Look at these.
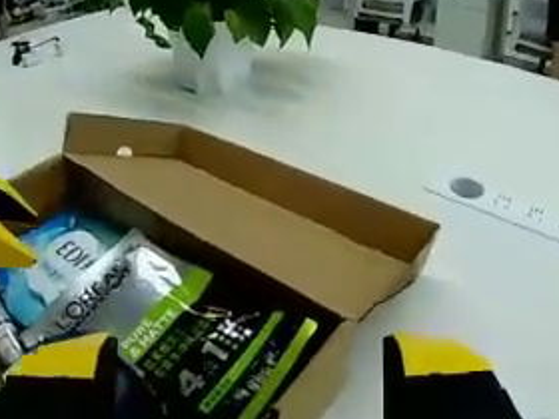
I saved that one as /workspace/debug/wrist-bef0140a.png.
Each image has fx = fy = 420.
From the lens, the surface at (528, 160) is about 49.5 cm away.
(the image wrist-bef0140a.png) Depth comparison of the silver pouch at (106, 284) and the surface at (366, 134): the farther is the surface at (366, 134).
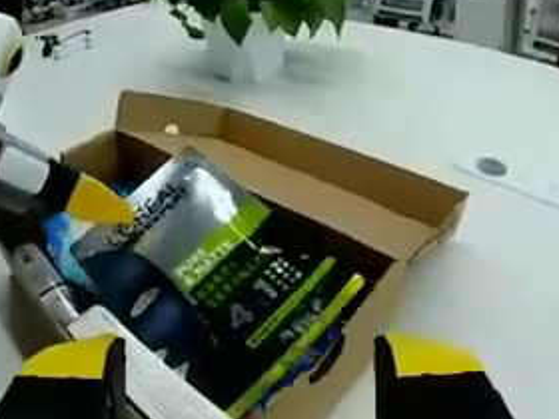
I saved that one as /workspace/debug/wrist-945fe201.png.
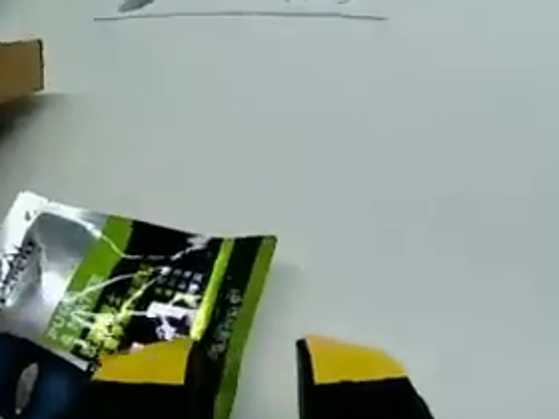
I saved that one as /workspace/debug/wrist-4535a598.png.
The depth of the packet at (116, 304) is 17.5 cm.
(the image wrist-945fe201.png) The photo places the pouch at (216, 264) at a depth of 25.4 cm.
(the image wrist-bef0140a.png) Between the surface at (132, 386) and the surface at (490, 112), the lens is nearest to the surface at (132, 386).
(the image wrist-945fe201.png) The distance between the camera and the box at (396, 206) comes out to 38.1 cm.
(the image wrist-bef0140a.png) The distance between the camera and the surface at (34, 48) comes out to 107.8 cm.
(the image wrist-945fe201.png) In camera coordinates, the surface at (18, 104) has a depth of 69.7 cm.
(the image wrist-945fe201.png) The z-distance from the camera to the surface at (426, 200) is 36.4 cm.
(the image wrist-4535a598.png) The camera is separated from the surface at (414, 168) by 21.0 cm.
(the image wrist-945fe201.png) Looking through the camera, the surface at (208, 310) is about 24.1 cm away.
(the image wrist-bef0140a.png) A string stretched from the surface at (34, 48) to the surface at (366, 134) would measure 109.2 cm.
